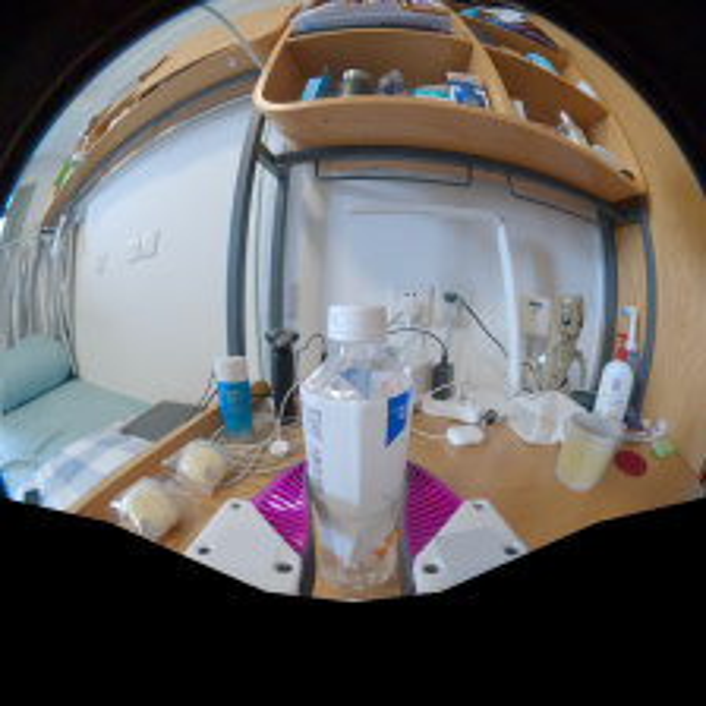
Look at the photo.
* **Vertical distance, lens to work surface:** 0.215 m
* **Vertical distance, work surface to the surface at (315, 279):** 0.246 m
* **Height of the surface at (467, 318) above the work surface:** 0.173 m
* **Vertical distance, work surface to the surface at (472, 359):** 0.083 m
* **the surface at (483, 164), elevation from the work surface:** 0.481 m
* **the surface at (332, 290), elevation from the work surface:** 0.221 m
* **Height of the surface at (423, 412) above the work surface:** 0.000 m
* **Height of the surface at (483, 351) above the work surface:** 0.103 m
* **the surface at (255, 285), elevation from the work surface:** 0.238 m
